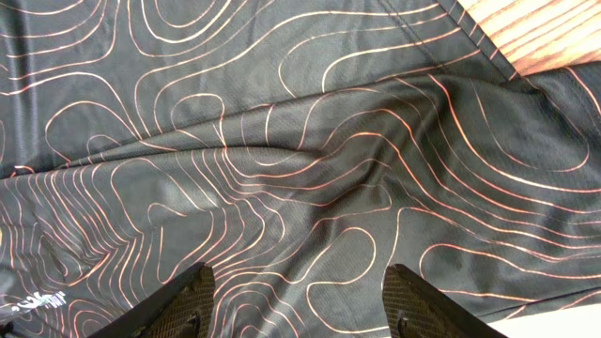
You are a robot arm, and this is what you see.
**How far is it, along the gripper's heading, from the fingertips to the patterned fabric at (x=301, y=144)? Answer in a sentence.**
The forward offset of the patterned fabric at (x=301, y=144) from the gripper's fingertips along the approach axis is 0.115 meters.

